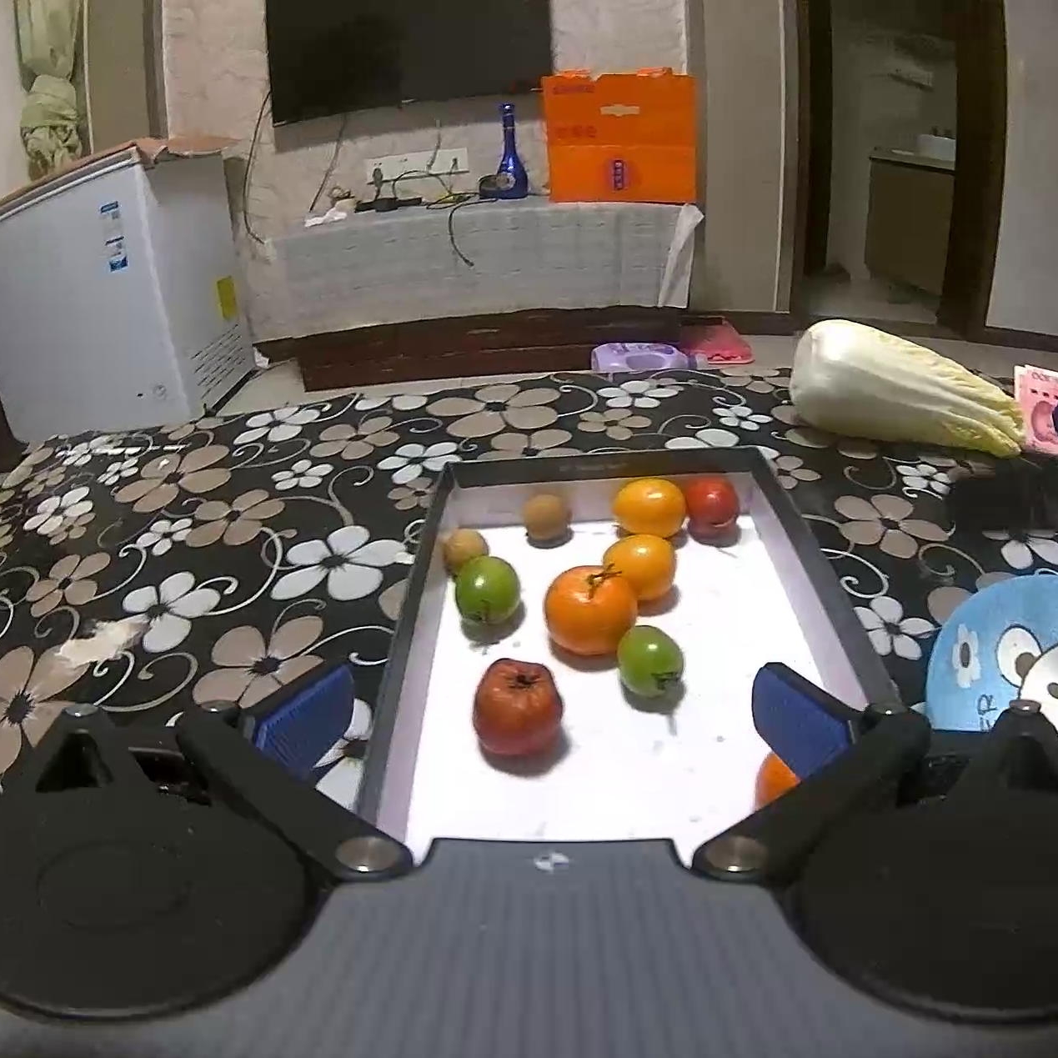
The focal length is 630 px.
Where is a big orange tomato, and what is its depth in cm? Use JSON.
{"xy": [589, 604], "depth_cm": 25.1}
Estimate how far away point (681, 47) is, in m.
1.615
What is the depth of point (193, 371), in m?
1.596
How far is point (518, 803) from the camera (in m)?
0.207
